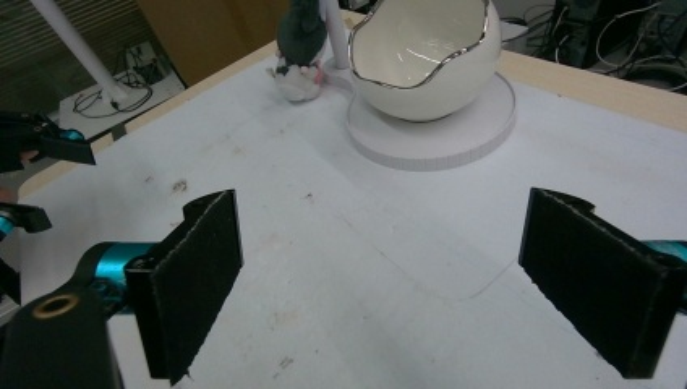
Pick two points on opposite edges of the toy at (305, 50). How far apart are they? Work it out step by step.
Physical size ≈ 4.9 cm
Opposite edges: (279, 49), (323, 52)
Apparent size = sqrt((323 - 279)^2 + (52 - 49)^2) = 44 px
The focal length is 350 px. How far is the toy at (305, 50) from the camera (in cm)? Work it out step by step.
Distance from the camera = focal length * physical size / apparent size = 350 * 4.9 / 44 = 39.0 cm
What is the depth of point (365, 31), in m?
0.343
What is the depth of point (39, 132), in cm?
30.7
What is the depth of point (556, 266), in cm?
8.6
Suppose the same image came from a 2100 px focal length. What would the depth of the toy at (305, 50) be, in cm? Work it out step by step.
Distance from the camera = focal length * physical size / apparent size = 2100 * 4.9 / 44 = 233.9 cm
